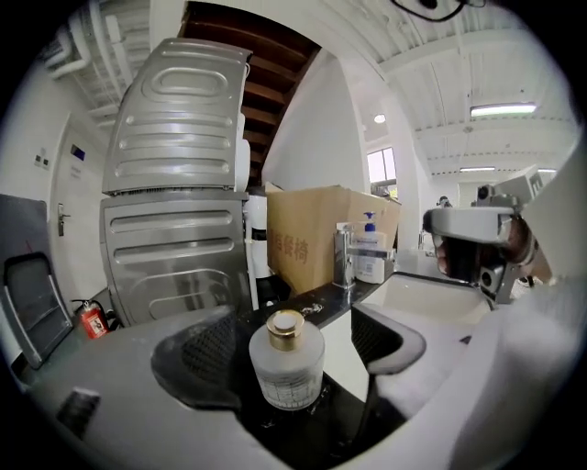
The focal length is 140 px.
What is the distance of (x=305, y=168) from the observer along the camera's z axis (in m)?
1.334

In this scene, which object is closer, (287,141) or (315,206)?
(315,206)

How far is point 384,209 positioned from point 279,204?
0.467 metres

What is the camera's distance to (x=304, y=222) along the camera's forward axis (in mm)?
506

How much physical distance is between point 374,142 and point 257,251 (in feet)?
21.095

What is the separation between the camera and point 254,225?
1.175 m

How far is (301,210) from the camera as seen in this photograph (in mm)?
513

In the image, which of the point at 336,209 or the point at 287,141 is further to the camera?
the point at 287,141

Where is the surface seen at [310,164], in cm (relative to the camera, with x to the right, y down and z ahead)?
(15.7, -69.0, 127.1)

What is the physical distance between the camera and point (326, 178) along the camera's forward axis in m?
1.136

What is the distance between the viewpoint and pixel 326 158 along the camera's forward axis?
43.74 inches

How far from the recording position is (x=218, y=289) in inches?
17.55

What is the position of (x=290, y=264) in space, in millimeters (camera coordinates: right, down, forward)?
(-19, 135, 611)

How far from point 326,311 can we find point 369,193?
0.930 metres

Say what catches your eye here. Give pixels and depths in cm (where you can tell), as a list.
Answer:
- metal appliance [175,193]: 34.9 cm
- bottle [285,362]
- faucet [344,257]: 34.1 cm
- counter [312,431]

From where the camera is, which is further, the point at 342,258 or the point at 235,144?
the point at 235,144

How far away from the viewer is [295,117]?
1352 millimetres

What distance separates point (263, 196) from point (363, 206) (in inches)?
38.29
